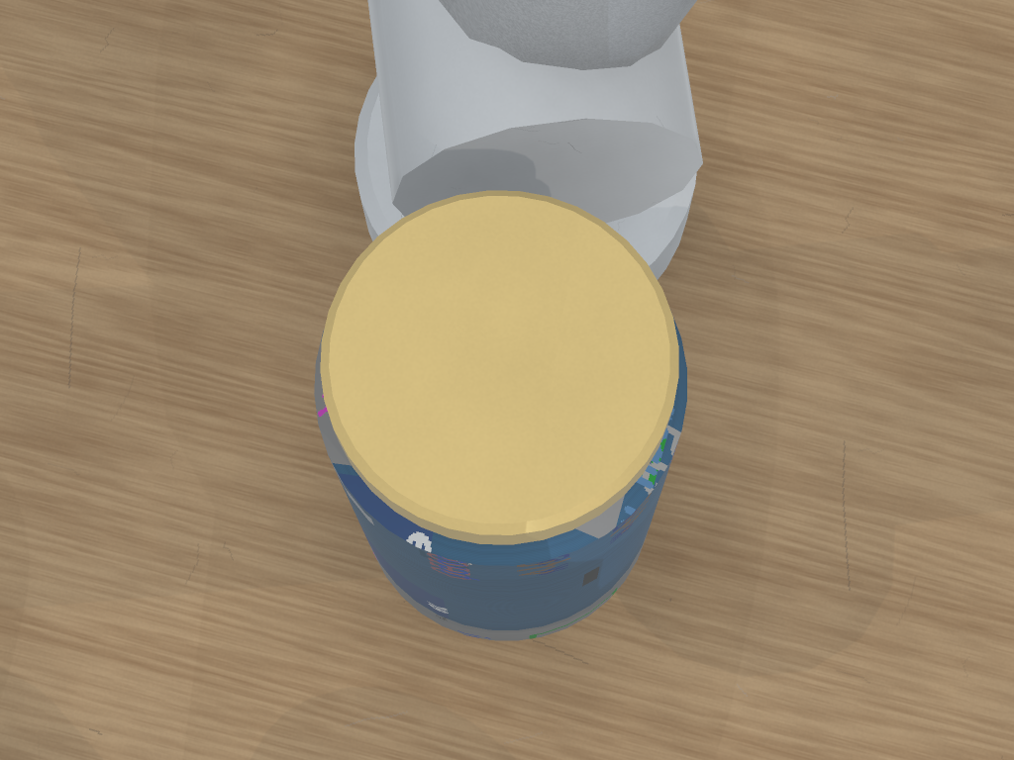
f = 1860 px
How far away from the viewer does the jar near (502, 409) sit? Roughly 383 millimeters
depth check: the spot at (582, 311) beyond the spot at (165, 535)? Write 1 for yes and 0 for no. 0
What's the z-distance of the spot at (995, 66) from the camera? Roughly 565 millimeters
